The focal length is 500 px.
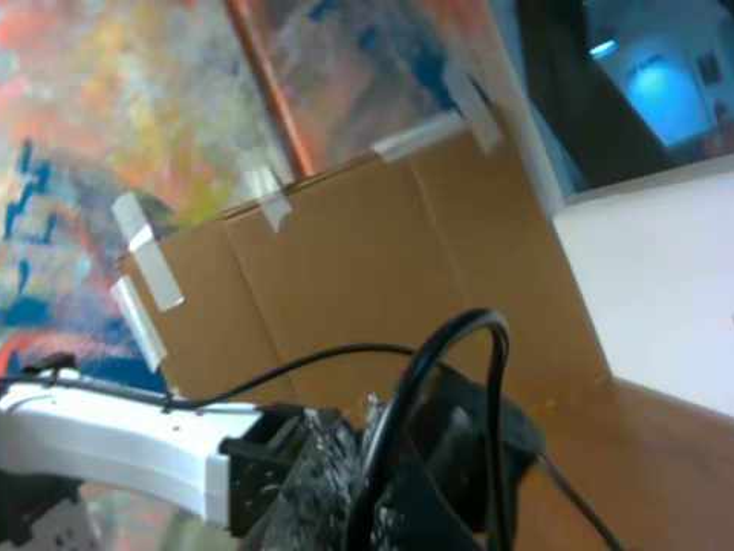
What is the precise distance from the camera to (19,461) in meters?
0.309

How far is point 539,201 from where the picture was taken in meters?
1.017

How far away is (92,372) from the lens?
929 millimetres

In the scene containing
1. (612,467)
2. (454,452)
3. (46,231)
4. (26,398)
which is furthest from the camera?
(46,231)

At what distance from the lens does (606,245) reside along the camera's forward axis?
892mm

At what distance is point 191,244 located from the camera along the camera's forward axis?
949 millimetres

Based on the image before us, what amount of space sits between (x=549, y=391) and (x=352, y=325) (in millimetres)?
425

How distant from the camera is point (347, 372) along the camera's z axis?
97.6 centimetres

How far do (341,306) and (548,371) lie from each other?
1.445 feet

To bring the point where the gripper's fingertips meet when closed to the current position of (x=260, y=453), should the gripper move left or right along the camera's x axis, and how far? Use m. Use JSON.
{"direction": "left", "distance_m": 0.055}

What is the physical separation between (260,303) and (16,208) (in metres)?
0.497

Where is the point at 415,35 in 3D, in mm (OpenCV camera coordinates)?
(98, -489, 1012)

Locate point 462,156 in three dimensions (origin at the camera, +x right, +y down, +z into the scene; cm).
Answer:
(19.1, -23.8, 100.5)

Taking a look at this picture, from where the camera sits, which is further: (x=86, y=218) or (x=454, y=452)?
(x=86, y=218)

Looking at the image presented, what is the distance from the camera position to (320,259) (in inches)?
38.31

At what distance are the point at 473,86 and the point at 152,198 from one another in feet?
2.237

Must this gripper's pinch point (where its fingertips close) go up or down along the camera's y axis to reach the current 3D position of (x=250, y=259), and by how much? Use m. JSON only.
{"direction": "up", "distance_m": 0.066}

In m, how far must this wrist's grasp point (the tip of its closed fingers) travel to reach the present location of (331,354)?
0.883

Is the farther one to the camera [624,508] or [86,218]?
[86,218]

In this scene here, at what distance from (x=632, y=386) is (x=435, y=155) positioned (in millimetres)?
586

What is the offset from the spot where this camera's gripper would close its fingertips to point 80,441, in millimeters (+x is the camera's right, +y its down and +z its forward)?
(-171, 67, 199)

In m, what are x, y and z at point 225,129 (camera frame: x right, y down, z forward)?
(-0.279, -0.288, 0.964)

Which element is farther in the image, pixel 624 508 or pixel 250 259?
pixel 250 259

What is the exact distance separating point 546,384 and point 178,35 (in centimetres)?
101.1

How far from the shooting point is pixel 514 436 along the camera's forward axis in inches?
10.04

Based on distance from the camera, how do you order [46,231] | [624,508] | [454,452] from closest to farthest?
[454,452] < [624,508] < [46,231]

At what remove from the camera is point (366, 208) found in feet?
3.228
